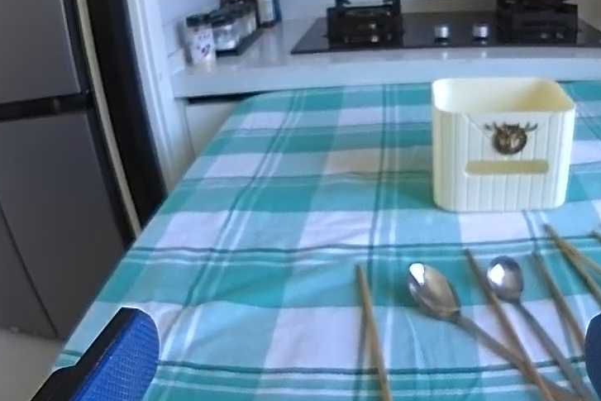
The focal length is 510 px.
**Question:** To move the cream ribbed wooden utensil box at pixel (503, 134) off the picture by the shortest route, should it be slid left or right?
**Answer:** right

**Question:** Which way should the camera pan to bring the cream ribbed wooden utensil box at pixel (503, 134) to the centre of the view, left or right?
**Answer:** right

